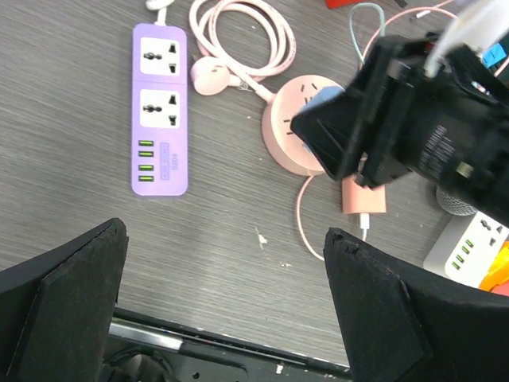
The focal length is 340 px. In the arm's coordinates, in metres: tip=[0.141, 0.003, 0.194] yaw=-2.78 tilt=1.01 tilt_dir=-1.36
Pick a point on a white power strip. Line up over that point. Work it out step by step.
White power strip: at (468, 239)
Going straight down, the gripper lands at: (180, 234)
Offset right in the picture ≈ 0.317 m
Offset up in the picture ≈ -0.005 m
Picture right, in the arm's axes = (cos(yaw), sin(yaw)) = (cos(-2.78), sin(-2.78)) = (-0.935, -0.354)
Picture up, in the arm's axes = (-sin(yaw), cos(yaw)) = (0.354, -0.935)
Move = offset right × picture right + offset up × picture up = 0.317 × (-0.935, -0.354) + (-0.005) × (0.354, -0.935) = (-0.298, -0.108) m
Goal = tip + move = (0.141, 0.003) + (-0.298, -0.108) = (-0.157, -0.105) m
Distance to move = √((-0.298)² + (-0.108)²) = 0.317 m
Lined up already (within 0.02 m)? 0.317 ≥ 0.02, so no
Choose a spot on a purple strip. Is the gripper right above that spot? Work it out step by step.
Purple strip: at (159, 119)
Going straight down, the gripper lands at: (180, 234)
Offset right in the picture ≈ -0.024 m
Offset up in the picture ≈ 0.102 m
Picture right, in the arm's axes = (cos(yaw), sin(yaw)) = (cos(-2.78), sin(-2.78)) = (-0.935, -0.354)
Picture up, in the arm's axes = (-sin(yaw), cos(yaw)) = (0.354, -0.935)
Move = offset right × picture right + offset up × picture up = -0.024 × (-0.935, -0.354) + 0.102 × (0.354, -0.935) = (0.059, -0.087) m
Goal = tip + move = (0.141, 0.003) + (0.059, -0.087) = (0.200, -0.084) m
Distance to move = √(0.059² + (-0.087)²) = 0.105 m
Lined up (within 0.02 m)? 0.105 ≥ 0.02, so no
